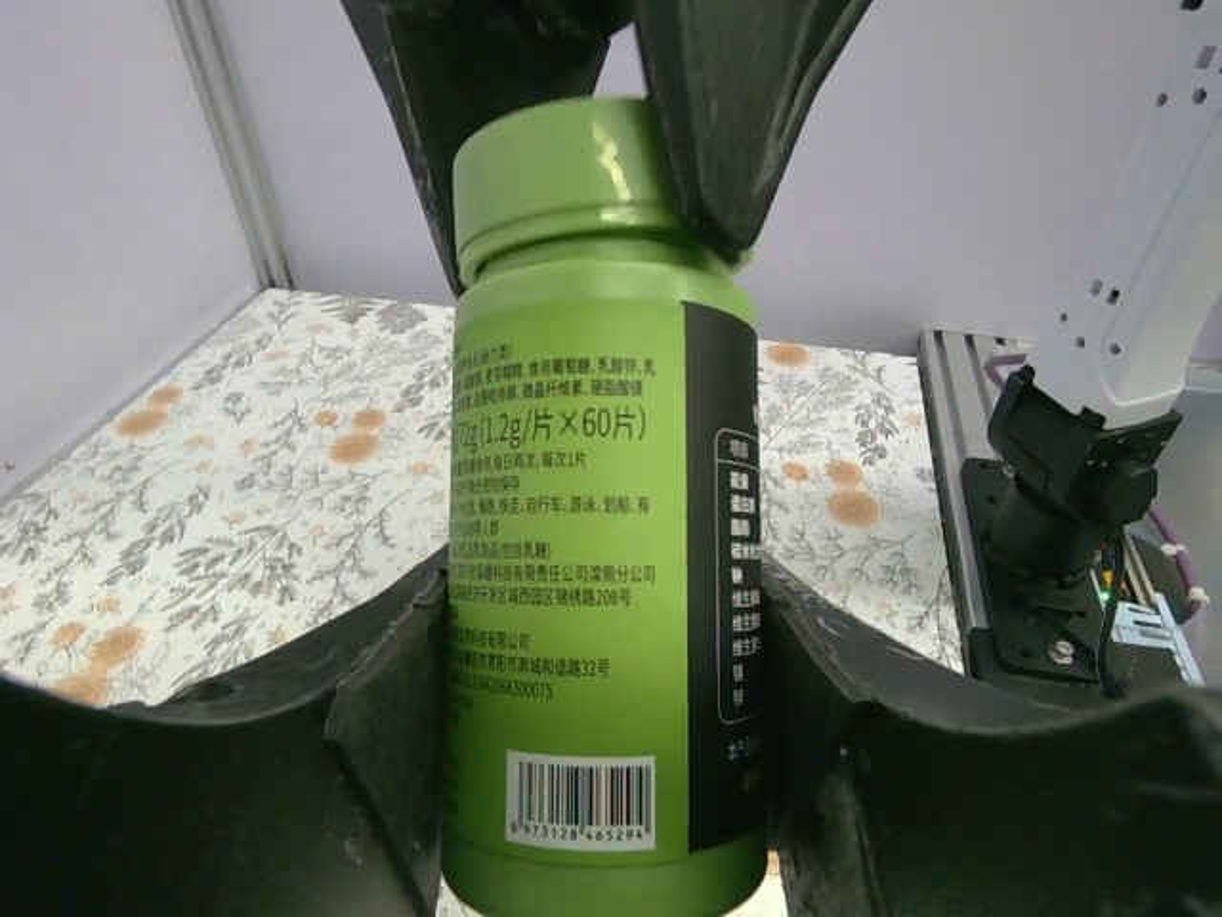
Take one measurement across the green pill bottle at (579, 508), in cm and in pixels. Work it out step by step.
Physical size ≈ 4.5 cm
Opposite edges: (451, 508), (758, 508)
Size in the image = 758 - 451 = 307 px
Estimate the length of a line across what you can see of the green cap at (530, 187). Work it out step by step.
Physical size ≈ 3.2 cm
Opposite edges: (454, 208), (663, 152)
Size in the image = √((663 - 454)² + (208 - 152)²) = 216 px
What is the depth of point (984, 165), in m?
0.658
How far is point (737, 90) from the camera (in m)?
0.099
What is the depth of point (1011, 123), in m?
0.632
